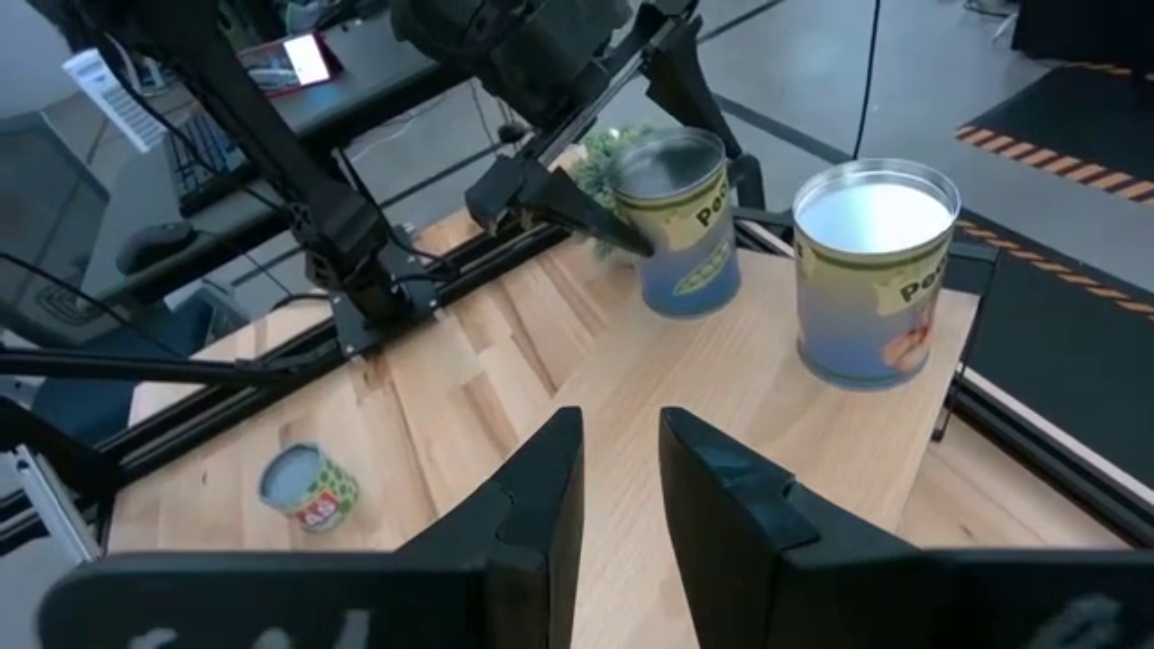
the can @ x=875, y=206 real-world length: 11.3 cm
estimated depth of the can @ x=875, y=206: 26.1 cm
